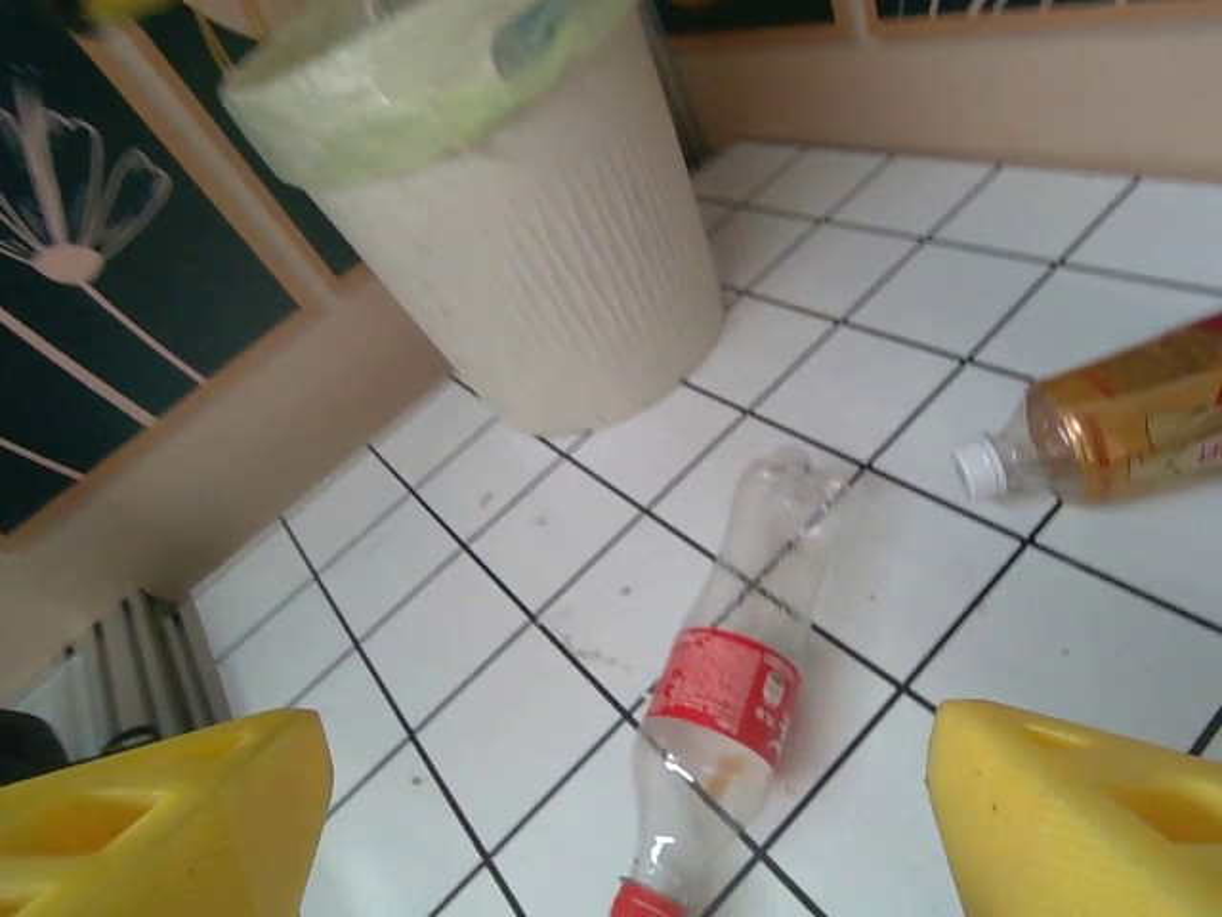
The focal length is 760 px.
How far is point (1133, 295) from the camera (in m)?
0.449
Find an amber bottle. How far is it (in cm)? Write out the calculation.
Pixel: (1127, 430)
Endpoints: (1081, 365), (1117, 501)
Span in pixels = √((1117 - 1081)² + (501 - 365)²) = 141 px
Real span ≈ 6.6 cm
Distance from the camera = focal length × real span / span in pixels = 760 × 6.6 / 141 = 35.6 cm
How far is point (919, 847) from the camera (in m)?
0.307
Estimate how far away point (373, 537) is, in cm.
60.1
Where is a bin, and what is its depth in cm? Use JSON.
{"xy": [518, 230], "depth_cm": 44.5}
